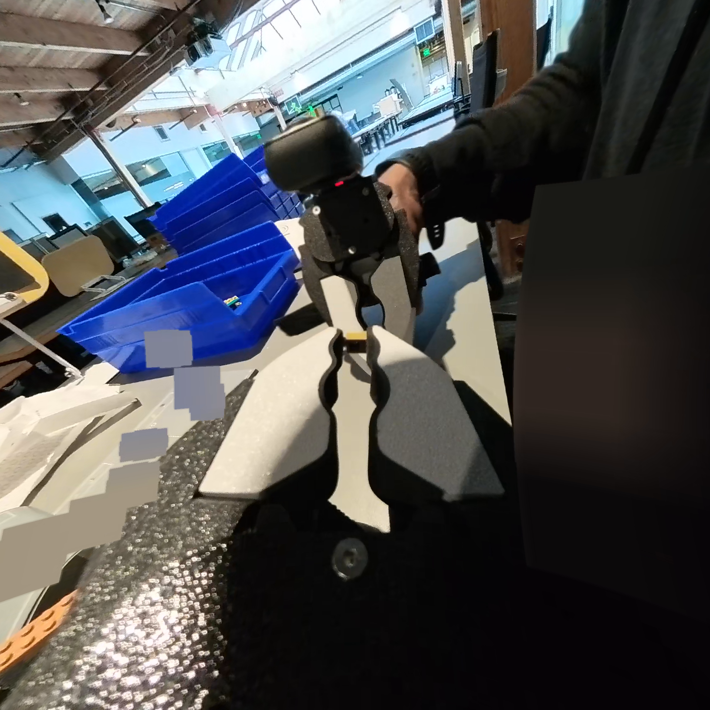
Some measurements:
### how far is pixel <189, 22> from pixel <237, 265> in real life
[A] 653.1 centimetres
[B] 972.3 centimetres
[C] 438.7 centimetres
A

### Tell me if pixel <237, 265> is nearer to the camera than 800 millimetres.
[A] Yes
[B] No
A

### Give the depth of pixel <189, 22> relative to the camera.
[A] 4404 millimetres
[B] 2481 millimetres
A

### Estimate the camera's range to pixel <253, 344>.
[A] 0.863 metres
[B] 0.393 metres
B

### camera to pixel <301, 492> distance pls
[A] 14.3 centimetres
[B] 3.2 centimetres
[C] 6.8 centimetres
C

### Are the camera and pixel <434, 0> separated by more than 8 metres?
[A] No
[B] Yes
A

